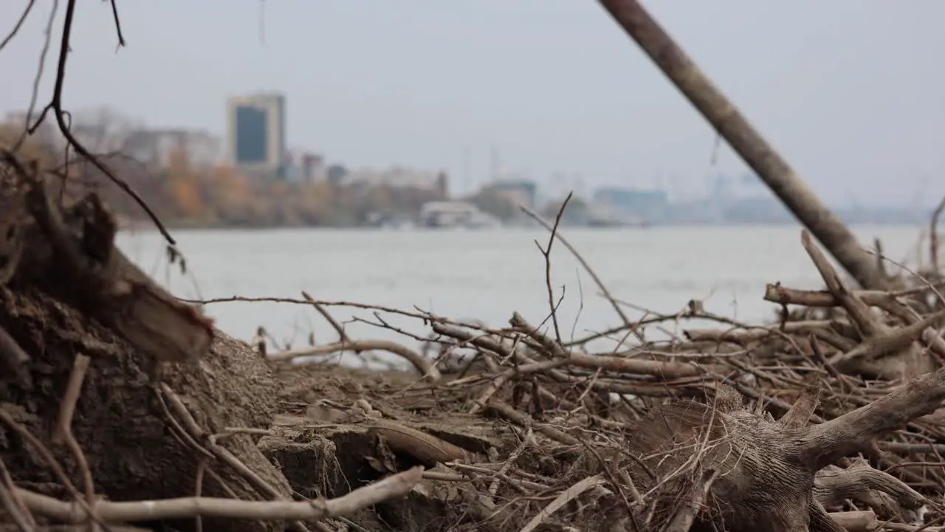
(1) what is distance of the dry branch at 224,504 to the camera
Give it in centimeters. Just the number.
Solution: 306
